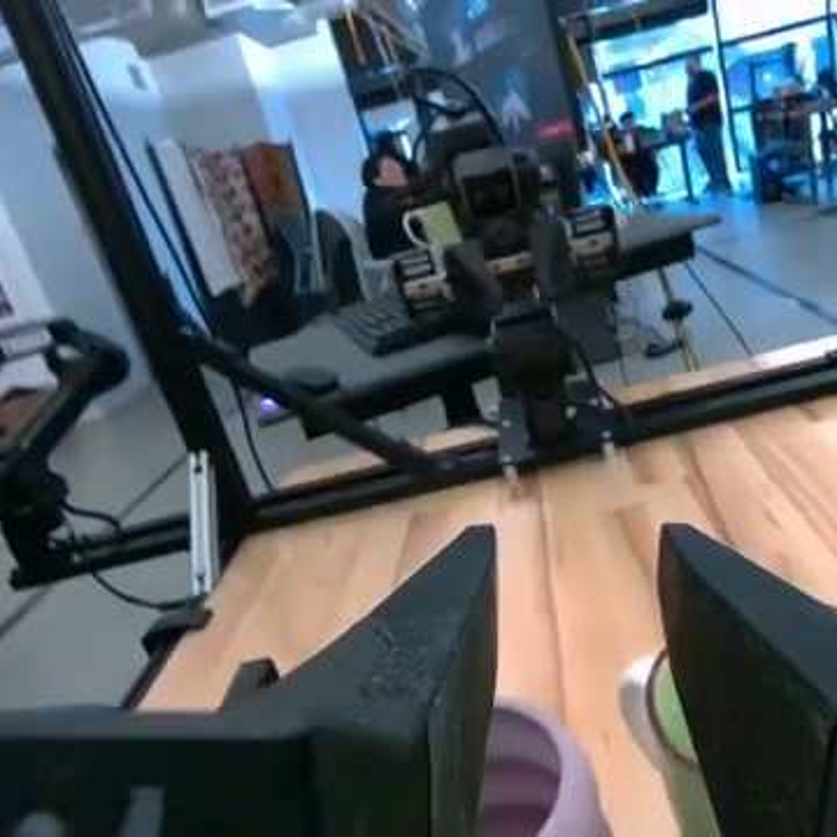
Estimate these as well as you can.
Input: Which way is the purple mug from the fingertips, left or right, and how far?
Output: left by 0.2 centimetres
Input: Tell me the up/down offset of the purple mug relative to the end effector's line of sight in the wrist image.
Output: down by 16.2 centimetres
Input: Distance the end effector must still advance to draw level with the purple mug?
Output: approximately 11.1 centimetres
